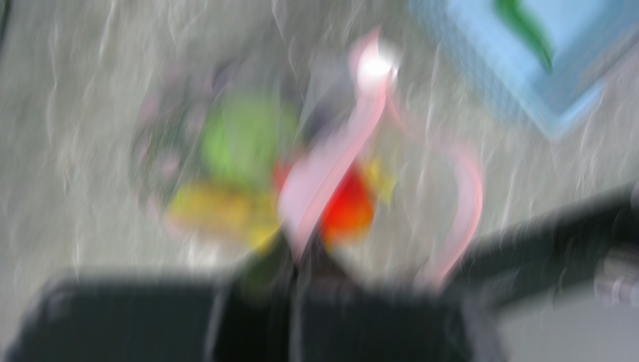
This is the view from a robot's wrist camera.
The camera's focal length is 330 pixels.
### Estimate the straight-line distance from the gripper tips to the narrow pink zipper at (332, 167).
37 mm.

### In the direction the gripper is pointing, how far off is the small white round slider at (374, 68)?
42 mm.

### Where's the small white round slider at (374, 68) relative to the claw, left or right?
Right.

